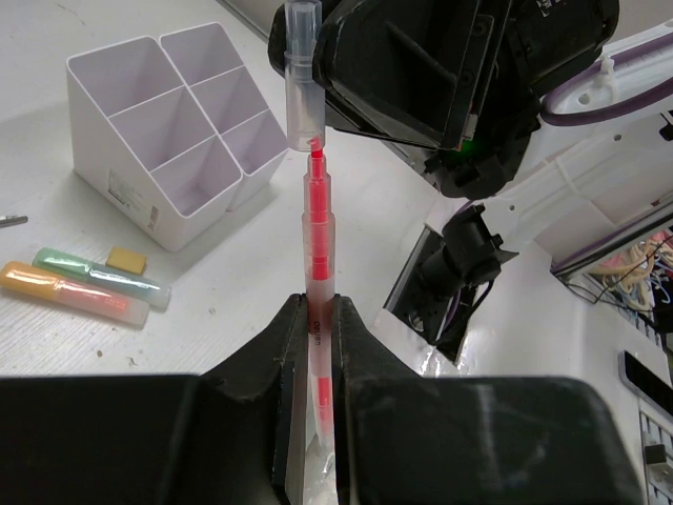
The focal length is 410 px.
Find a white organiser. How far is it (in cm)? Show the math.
Position in the image: (179, 137)
Opposite edges: (83, 177), (251, 79)
Size in the image = √((251 - 83)² + (177 - 79)²) = 194 px
Actual size ≈ 21.6 cm
Depth = focal length · actual size / size in the image = 410 · 21.6 / 194 = 45.6 cm
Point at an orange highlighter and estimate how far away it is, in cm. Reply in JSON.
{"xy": [26, 279], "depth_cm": 34.2}
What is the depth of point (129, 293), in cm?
38.6
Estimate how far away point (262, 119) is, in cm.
49.9
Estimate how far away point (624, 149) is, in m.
0.389
